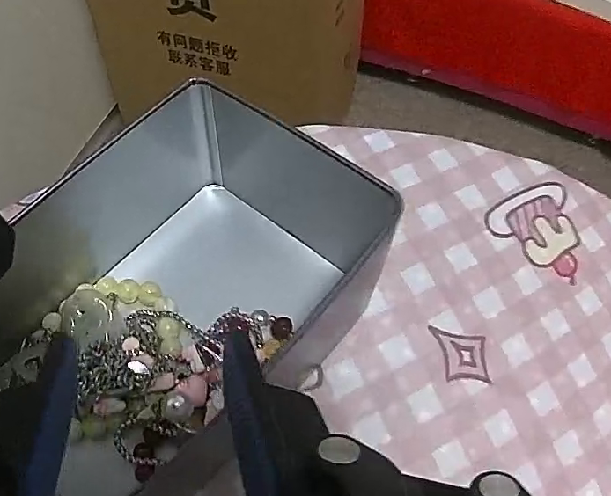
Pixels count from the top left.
Q1. Estimate the camera's range to the spot at pixel x=342, y=262. Report lengths in inches.
A1. Depth: 8.9 inches.

Q2. is the spot at pixel x=417, y=21 behind the spot at pixel x=17, y=190 depth-wise
A2. yes

Q3. Can you tell how much farther the camera is from the spot at pixel x=335, y=7 than from the spot at pixel x=106, y=449 in inches?
A3. Close to 23.6 inches.

Q4. which one is more distant the spot at pixel x=210, y=36 or the spot at pixel x=35, y=445
A4. The spot at pixel x=210, y=36, it's more distant.

Q5. Next, the distance between the spot at pixel x=210, y=36 and the spot at pixel x=335, y=7. Report lengths in inches.
A5. I'd say 8.6 inches.

